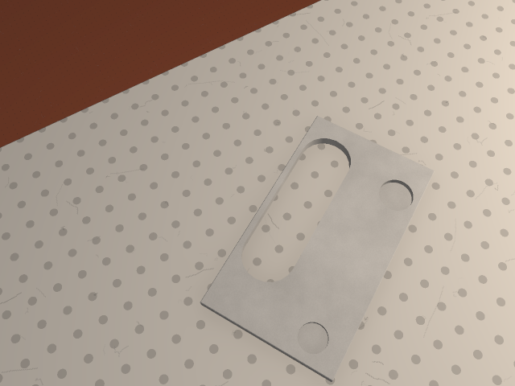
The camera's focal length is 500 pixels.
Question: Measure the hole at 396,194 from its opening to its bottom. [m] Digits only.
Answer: 0.006

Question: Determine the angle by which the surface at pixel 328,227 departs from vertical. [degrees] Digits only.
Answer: 90

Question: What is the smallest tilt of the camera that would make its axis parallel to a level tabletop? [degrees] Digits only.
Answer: 65

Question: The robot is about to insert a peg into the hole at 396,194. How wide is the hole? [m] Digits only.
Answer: 0.031

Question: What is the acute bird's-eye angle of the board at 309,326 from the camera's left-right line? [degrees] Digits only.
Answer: 60

